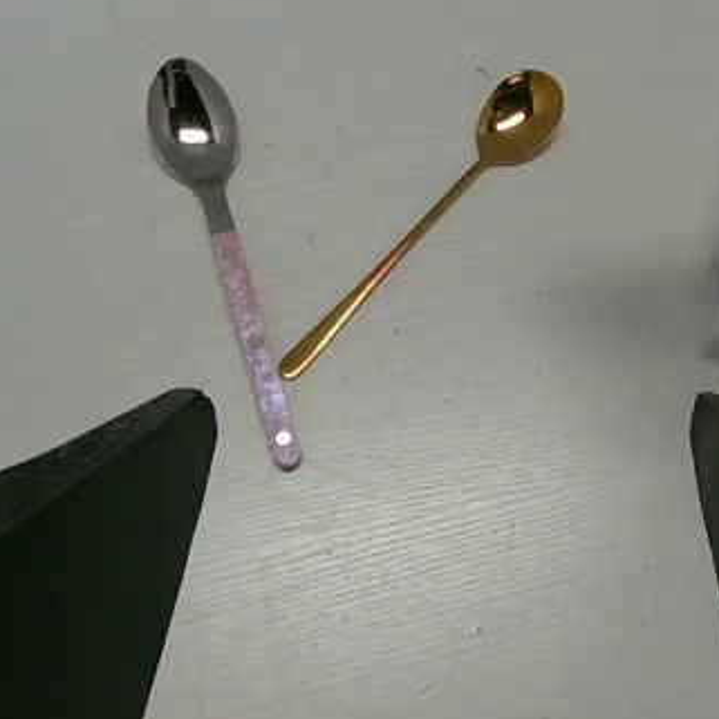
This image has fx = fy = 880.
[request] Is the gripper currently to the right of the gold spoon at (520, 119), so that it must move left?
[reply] Nope.
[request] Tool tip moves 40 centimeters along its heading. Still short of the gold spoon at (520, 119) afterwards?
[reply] Nope.
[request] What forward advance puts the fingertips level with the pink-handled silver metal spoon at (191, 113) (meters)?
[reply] 0.261 meters.
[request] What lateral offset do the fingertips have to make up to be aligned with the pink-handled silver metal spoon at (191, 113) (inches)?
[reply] Left 5.4 inches.
